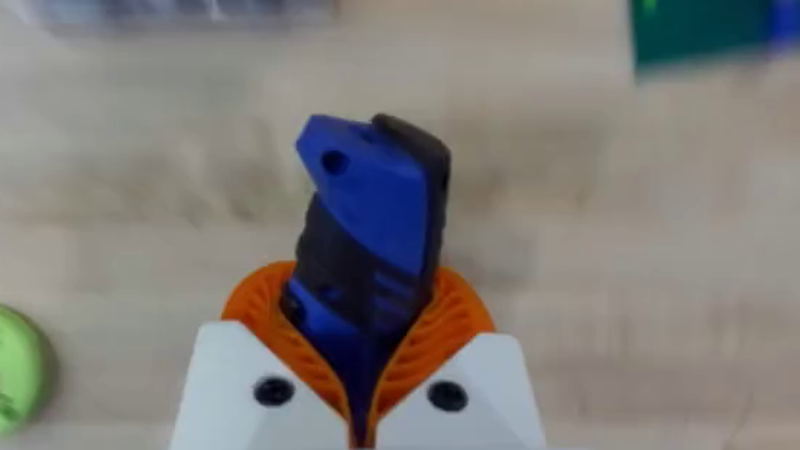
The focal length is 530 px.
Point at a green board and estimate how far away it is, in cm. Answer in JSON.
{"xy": [686, 29], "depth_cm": 34.2}
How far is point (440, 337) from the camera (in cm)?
15.7
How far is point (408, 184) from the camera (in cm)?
15.2
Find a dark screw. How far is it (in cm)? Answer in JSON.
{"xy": [274, 389], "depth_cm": 13.6}
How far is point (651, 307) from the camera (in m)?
0.371
